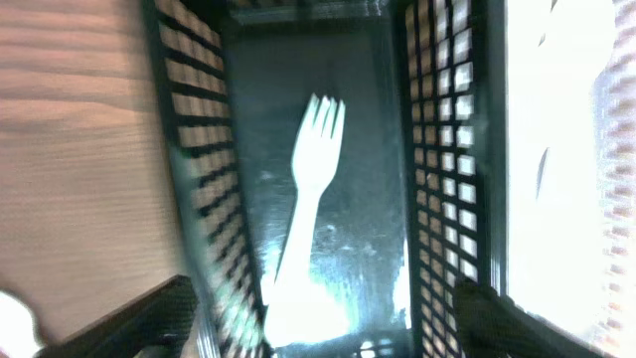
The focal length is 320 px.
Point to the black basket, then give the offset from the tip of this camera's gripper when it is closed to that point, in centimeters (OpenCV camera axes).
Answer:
(189,149), offset (-5.1, -4.6, 3.3)

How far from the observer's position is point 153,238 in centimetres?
20.4

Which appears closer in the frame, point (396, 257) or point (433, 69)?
point (433, 69)

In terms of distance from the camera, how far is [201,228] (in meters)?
0.129

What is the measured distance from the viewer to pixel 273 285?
210mm

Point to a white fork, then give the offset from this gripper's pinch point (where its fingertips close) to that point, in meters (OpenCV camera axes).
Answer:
(317, 170), offset (-0.001, -0.039, 0.105)

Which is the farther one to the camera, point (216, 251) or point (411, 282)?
point (411, 282)

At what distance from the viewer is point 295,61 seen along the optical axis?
19.0cm

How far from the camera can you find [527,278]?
0.747 ft

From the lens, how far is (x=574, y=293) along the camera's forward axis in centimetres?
23.3

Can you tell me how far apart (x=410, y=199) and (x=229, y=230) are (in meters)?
0.113

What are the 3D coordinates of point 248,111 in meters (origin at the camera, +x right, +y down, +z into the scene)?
(-0.043, -0.040, 0.193)

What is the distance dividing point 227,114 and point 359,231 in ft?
0.355

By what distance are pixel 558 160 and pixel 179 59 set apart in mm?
235

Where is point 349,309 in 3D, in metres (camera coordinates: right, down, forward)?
(0.019, 0.088, 0.218)

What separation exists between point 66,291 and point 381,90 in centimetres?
23.7

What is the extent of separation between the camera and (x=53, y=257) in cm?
20.1

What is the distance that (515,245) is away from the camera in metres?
0.223
